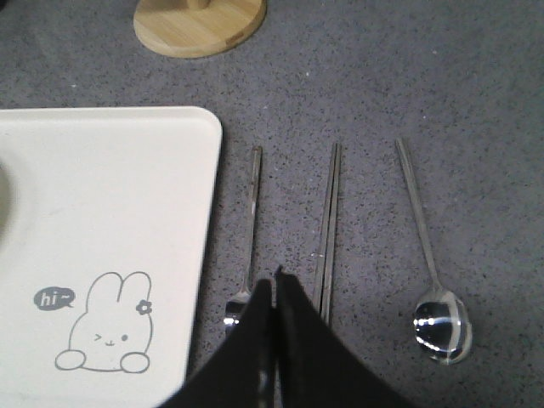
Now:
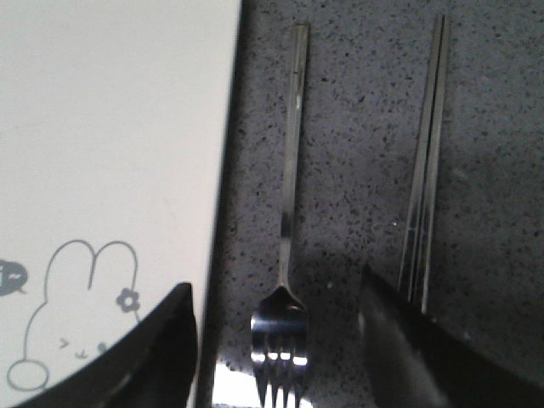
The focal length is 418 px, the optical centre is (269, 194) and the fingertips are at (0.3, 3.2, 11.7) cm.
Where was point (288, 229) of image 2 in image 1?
[248, 260]
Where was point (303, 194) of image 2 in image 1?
[258, 240]
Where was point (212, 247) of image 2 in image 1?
[201, 270]
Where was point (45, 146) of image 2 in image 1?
[91, 216]
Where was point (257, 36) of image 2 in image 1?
[231, 153]
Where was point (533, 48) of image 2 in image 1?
[386, 160]
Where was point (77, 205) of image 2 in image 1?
[112, 251]
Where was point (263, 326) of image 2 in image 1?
[231, 318]
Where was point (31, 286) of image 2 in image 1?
[76, 302]
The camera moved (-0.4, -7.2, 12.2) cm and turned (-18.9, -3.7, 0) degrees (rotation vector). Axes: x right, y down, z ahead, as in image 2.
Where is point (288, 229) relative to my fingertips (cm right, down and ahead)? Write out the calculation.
In image 1: (248, 260)
Lens distortion: small
Without the rotation = (248, 260) rotated by (18.9, 3.7, 0) degrees = (275, 121)
Parallax in y = 121 - 229 = -108 px
Pixels from centre = 121 - 194 = -73 px
Depth = (focal length * move down - pixels from centre * move ahead) / parallax = (418 * (-7.2) - (-73) * 12.2) / (-108) = (-3009.6 - (-890.6)) / (-108) = -2119 / (-108) = 19.6 cm
Right of the camera = (x - centre x) * depth / focal length = (288 - 269) * 19.6 / 418 = 0.9 cm
Down from the camera = (y - centre y) * depth / focal length = (229 - 194) * 19.6 / 418 = 1.6 cm
Offset = (right, down, depth) - fingertips = (0.9, 1.6, 19.6) - (0.3, 3.2, 11.7) = (0.6, -1.6, 7.9) cm
Would the fingertips close on that exact spot? no
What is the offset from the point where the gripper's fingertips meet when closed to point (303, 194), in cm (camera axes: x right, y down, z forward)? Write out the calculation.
In image 1: (258, 240)
Lens distortion: small
Without the rotation = (258, 240) rotated by (18.9, 3.7, 0) degrees = (285, 100)
Parallax in y = 100 - 194 = -94 px
Pixels from centre = 100 - 194 = -94 px
Depth = (focal length * move down - pixels from centre * move ahead) / parallax = (418 * (-7.2) - (-94) * 12.2) / (-94) = (-3009.6 - (-1146.8)) / (-94) = -1862.8 / (-94) = 19.8 cm
Right of the camera = (x - centre x) * depth / focal length = (303 - 269) * 19.8 / 418 = 1.6 cm
Down from the camera = (y - centre y) * depth / focal length = (194 - 194) * 19.8 / 418 = 0.0 cm
Offset = (right, down, depth) - fingertips = (1.6, 0.0, 19.8) - (0.3, 3.2, 11.7) = (1.3, -3.2, 8.1) cm
Would the fingertips close on that exact spot? no
